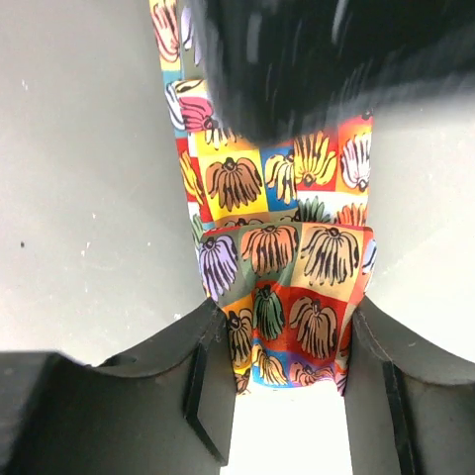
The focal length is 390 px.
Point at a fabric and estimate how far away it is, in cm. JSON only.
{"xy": [285, 242], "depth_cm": 11.2}
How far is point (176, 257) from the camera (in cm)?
15.1
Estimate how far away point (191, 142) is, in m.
0.117
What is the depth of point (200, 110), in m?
0.111
